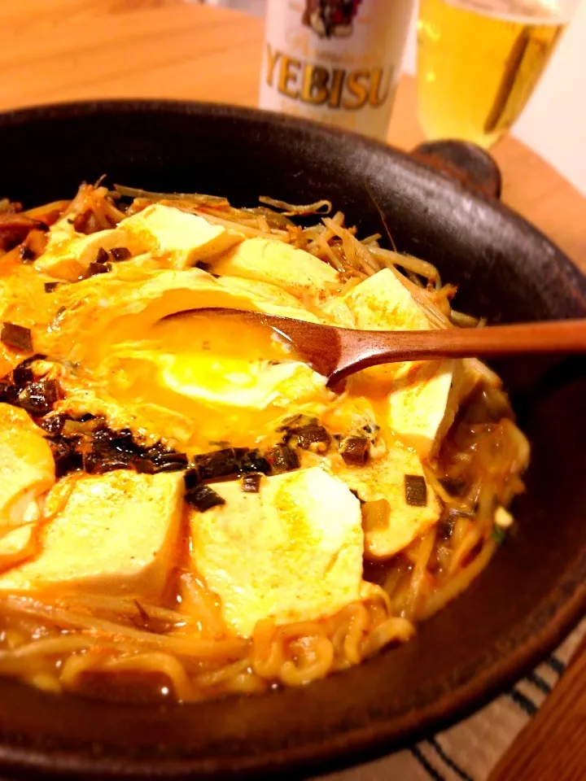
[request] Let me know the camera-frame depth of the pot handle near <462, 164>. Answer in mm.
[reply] 428 mm
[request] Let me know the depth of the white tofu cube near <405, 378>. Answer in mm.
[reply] 360 mm
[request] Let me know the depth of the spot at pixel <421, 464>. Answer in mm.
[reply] 343 mm
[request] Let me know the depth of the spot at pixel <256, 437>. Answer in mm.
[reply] 341 mm
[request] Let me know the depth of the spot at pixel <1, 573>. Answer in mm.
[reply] 300 mm
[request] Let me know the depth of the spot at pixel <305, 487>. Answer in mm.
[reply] 324 mm
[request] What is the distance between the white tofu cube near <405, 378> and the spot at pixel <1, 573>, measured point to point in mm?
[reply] 146 mm
